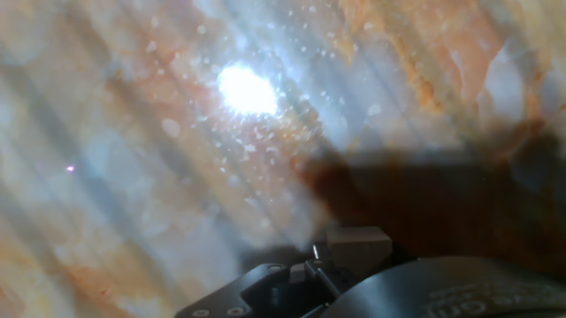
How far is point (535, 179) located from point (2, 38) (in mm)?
292

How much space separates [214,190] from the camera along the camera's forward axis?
0.707 feet

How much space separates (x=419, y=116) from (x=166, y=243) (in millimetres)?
152

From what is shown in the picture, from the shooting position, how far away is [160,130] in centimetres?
21.3

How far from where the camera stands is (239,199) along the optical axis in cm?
21.6

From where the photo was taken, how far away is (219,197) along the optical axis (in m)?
0.216

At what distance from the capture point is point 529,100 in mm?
213

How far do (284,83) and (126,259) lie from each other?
0.128 metres

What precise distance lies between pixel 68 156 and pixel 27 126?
2.6 centimetres

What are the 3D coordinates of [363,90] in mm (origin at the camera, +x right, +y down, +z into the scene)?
(39, -37, 212)

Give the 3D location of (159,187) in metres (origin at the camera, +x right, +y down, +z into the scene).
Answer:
(-0.069, 0.015, 0.215)

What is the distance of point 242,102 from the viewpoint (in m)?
0.212

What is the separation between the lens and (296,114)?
21.3 cm

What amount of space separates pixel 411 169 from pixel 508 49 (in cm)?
8.0

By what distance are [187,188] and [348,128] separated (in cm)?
9.2

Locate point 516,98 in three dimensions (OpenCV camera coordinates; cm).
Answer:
(12.1, -3.3, 21.3)

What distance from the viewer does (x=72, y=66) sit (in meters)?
0.209

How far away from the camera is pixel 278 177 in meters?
0.216
